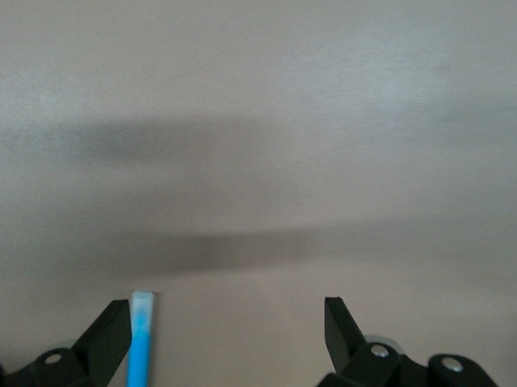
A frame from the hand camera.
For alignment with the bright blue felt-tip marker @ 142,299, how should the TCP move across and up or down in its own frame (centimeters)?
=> Left: 7.4 cm, then down: 4.4 cm
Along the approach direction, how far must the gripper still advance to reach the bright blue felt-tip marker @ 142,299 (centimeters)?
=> 9.5 cm
